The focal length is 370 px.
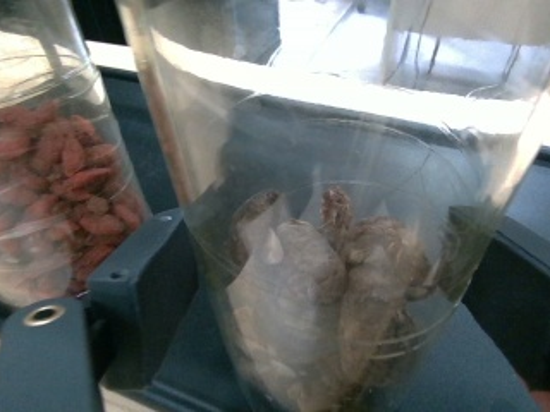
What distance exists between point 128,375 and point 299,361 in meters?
0.03

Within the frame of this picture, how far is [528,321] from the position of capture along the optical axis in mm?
68

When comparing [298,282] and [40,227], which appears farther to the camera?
[40,227]

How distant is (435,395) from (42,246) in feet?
0.47

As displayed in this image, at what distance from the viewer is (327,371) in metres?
0.08

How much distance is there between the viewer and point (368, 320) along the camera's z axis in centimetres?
7.2

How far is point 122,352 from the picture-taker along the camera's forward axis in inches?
2.76

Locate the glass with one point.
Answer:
(329,290)

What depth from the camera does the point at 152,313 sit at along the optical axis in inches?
2.82

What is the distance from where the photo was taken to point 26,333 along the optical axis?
2.31 inches

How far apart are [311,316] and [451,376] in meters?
0.09

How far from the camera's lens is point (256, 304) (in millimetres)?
76

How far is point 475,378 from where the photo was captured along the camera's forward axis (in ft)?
0.42

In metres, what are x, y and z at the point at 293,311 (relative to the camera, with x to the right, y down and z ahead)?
(0.004, 0.021, 0.074)

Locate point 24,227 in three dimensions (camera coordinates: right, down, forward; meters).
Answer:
(-0.082, 0.007, 0.126)

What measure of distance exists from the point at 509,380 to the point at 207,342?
0.358 feet

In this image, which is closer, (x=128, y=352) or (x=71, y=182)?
(x=128, y=352)
